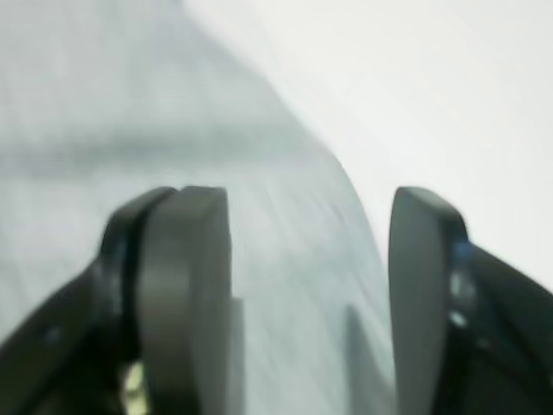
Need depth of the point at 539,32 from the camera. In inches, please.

It's about 8.2 in away.

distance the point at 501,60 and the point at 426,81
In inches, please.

Roughly 1.0 in.

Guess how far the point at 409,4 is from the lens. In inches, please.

The depth is 8.4 in.

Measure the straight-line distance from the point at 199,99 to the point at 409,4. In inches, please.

Somewhere around 2.9 in.

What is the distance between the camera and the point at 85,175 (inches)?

About 8.0 in from the camera.

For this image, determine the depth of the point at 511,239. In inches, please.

7.7 in, roughly.

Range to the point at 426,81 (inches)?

I'd estimate 8.1 in.

